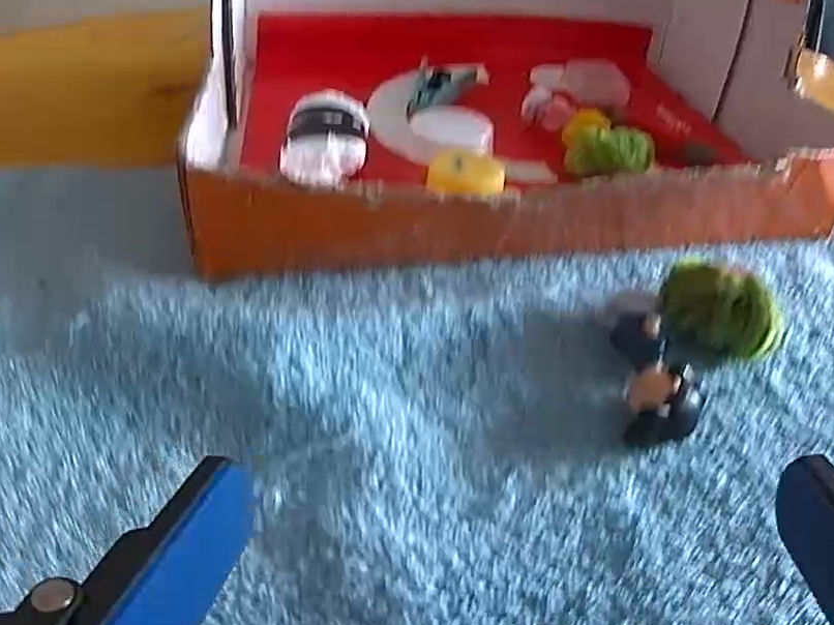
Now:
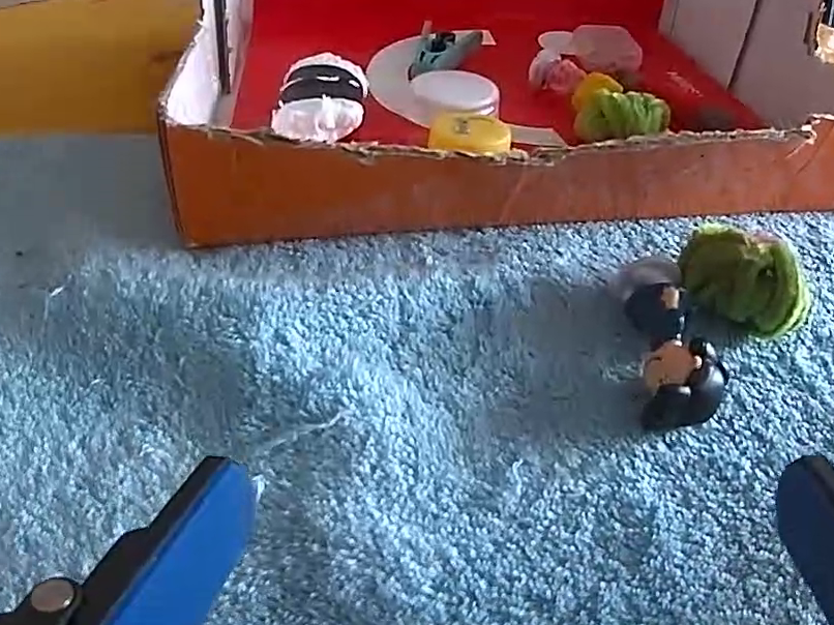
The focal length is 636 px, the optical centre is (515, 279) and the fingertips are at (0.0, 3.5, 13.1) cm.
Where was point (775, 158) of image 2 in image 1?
[755, 191]
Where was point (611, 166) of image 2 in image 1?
[598, 202]
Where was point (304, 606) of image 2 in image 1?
[320, 606]
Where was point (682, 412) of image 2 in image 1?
[663, 431]
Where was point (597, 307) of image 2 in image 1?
[585, 336]
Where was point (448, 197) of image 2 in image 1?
[447, 233]
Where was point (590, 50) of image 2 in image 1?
[580, 85]
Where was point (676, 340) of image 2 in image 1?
[656, 366]
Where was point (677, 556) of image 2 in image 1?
[657, 560]
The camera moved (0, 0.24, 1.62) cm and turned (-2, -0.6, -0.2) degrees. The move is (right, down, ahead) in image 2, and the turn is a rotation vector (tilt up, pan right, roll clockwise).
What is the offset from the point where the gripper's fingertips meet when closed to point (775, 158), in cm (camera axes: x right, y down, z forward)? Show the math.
In image 1: (755, 191)
Lens distortion: too large to triangulate
Estimated depth ≈ 21.0 cm
Right of the camera ≈ 9.2 cm
Down from the camera ≈ -4.3 cm
From the fingertips = (right, down, depth) - fingertips = (9.2, -4.3, 21.0) - (0.0, 3.5, 13.1) = (9.2, -7.8, 7.9) cm
Between the fingers? no
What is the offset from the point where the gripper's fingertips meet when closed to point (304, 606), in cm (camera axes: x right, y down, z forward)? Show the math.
In image 1: (320, 606)
Lens distortion: large, but it has little effect on this depth
With the camera's turn undone = (320, 606) rotated by (2, 0.6, 0.2) degrees = (329, 577)
Shift in y = 577 - 606 = -29 px
Pixels from centre = 577 - 279 = 298 px
Depth = (focal length * move down - pixels from centre * move ahead) / shift = (636 * 0.24 - 298 * 1.62) / (-29) = (152.64 - 482.76) / (-29) = -330.12 / (-29) = 11.4 cm
Right of the camera ≈ -4.4 cm
Down from the camera ≈ 6.8 cm
From the fingertips = (right, down, depth) - fingertips = (-4.4, 6.8, 11.4) - (0.0, 3.5, 13.1) = (-4.4, 3.3, -1.7) cm
Between the fingers? no
